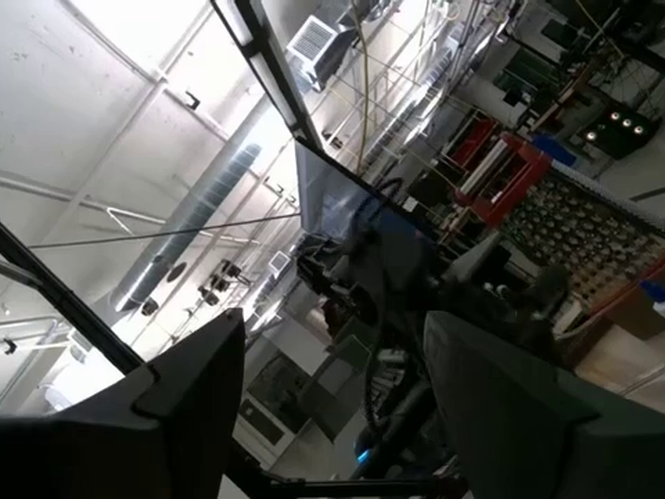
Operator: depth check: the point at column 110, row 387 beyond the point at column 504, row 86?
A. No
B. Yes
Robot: A. No
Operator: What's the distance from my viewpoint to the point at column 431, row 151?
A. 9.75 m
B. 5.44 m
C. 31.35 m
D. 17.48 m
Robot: B. 5.44 m
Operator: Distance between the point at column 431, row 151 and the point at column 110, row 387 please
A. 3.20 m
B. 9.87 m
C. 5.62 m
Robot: C. 5.62 m
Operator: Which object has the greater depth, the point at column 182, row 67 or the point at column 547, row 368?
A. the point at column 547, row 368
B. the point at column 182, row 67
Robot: B. the point at column 182, row 67
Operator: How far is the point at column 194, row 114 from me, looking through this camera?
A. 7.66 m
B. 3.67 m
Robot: B. 3.67 m
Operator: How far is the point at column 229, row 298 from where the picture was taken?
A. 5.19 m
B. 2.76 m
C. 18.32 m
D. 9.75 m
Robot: A. 5.19 m
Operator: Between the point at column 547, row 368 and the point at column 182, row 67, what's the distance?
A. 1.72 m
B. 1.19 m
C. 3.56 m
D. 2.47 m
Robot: C. 3.56 m
